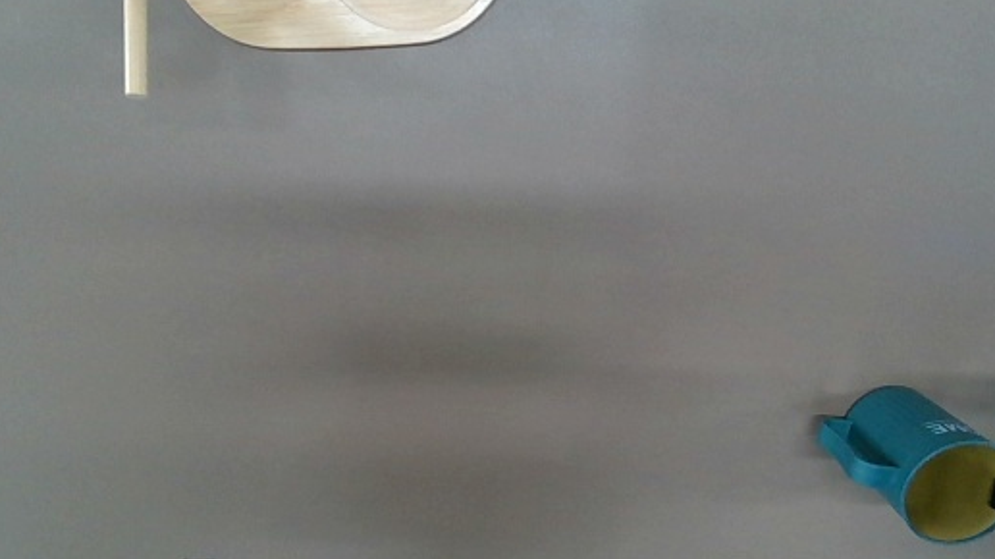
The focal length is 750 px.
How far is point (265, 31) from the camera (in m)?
0.477
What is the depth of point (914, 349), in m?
0.566
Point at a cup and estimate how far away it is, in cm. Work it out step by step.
Position in the image: (897, 444)
Opposite edges: (891, 502), (951, 414)
Apparent size = √((951 − 891)² + (502 − 414)²) = 107 px
True size ≈ 7.6 cm
Depth = focal length × true size / apparent size = 750 × 7.6 / 107 = 53.3 cm
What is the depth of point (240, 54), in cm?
48.4
